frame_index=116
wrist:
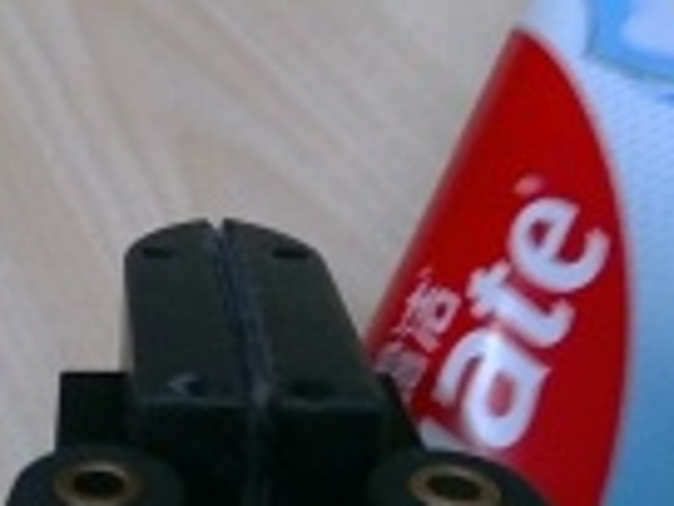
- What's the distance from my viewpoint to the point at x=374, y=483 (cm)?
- 7.4 cm
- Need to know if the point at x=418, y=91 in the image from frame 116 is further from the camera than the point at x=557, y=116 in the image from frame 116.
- yes
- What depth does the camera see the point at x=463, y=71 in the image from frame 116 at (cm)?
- 17.0 cm
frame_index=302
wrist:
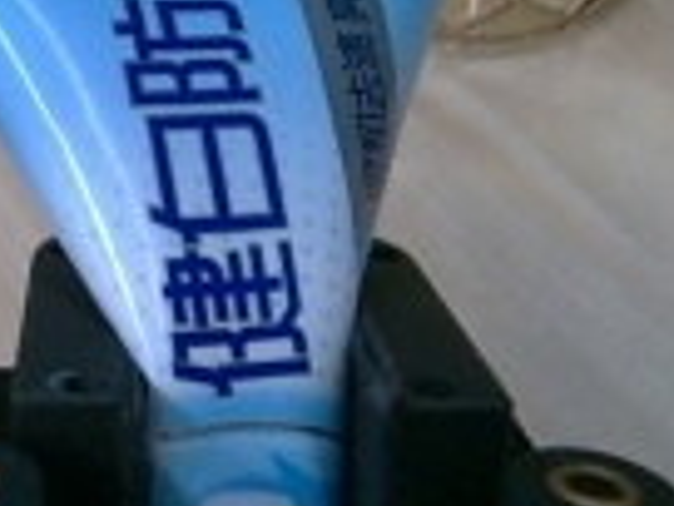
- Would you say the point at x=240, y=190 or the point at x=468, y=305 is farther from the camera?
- the point at x=468, y=305
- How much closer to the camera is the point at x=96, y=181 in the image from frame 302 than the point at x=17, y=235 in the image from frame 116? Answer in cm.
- 7.8 cm
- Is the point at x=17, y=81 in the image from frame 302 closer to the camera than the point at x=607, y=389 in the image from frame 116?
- yes
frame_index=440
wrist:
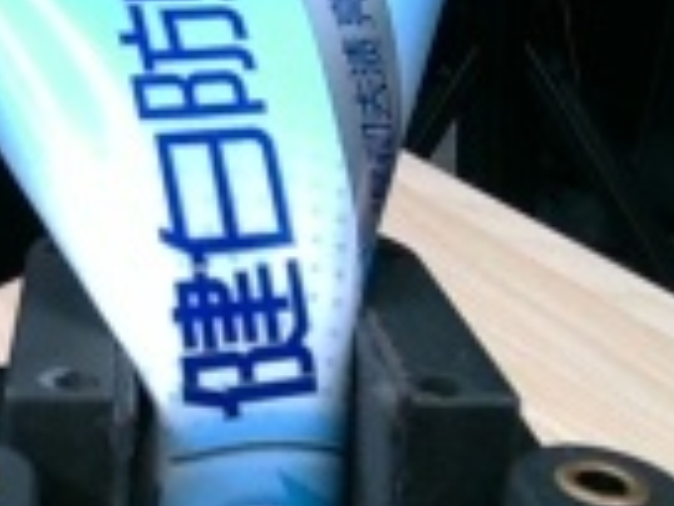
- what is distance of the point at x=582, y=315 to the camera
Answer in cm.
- 46.7 cm
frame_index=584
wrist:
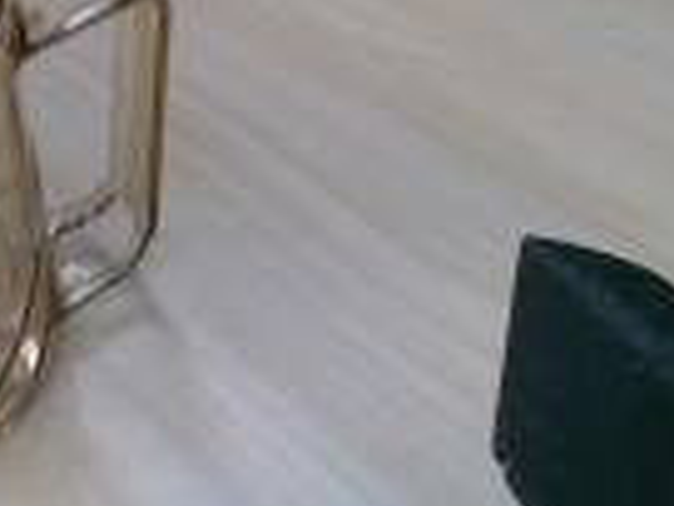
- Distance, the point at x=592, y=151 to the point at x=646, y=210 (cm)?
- 2.3 cm
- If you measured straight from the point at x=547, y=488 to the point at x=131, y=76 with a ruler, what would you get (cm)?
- 14.6 cm
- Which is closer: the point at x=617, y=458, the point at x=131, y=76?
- the point at x=617, y=458
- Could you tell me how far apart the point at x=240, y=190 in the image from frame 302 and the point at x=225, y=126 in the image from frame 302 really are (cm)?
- 0.5 cm
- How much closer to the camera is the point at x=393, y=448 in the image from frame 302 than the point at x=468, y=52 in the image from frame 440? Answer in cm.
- 127.2 cm
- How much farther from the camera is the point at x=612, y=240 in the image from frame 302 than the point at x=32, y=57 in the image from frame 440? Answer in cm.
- 11.9 cm
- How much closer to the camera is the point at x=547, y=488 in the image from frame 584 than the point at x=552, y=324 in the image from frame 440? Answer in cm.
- 36.5 cm
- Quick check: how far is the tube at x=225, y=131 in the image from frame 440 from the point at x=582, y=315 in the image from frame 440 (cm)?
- 39.9 cm
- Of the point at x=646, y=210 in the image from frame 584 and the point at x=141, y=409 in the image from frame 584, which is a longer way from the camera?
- the point at x=646, y=210 in the image from frame 584
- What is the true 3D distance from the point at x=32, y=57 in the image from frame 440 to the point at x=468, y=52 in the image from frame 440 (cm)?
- 129.8 cm
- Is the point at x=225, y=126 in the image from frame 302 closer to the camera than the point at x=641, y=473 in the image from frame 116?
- yes
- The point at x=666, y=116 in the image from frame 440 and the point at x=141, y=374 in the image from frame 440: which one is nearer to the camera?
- the point at x=141, y=374 in the image from frame 440
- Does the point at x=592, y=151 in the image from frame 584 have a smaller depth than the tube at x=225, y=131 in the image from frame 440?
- no
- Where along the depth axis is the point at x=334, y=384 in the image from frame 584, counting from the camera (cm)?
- 24.7 cm
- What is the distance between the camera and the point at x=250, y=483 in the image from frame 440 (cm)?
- 8.2 cm
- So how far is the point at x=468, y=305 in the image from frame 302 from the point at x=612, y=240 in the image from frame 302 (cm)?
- 2.7 cm
